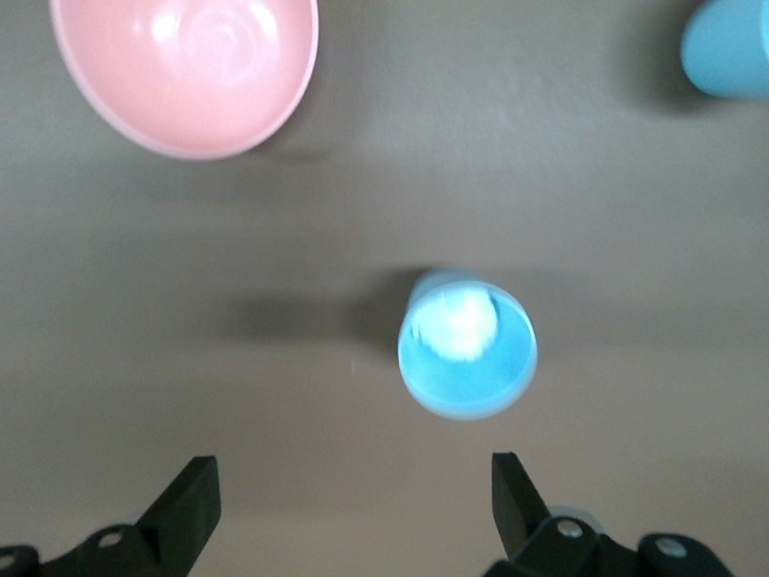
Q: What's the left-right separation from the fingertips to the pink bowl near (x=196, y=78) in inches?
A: left 4.2 inches
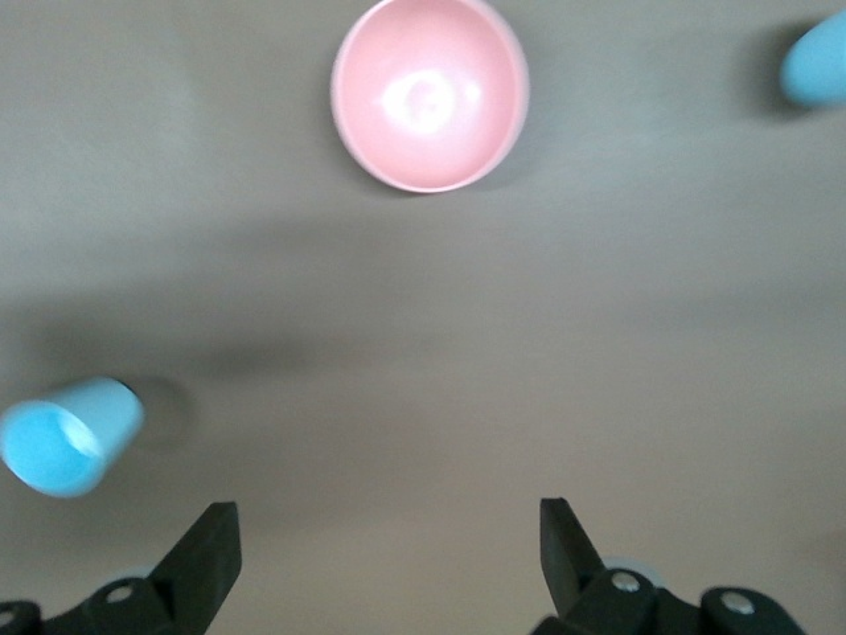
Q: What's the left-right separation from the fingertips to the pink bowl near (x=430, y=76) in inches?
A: right 0.6 inches
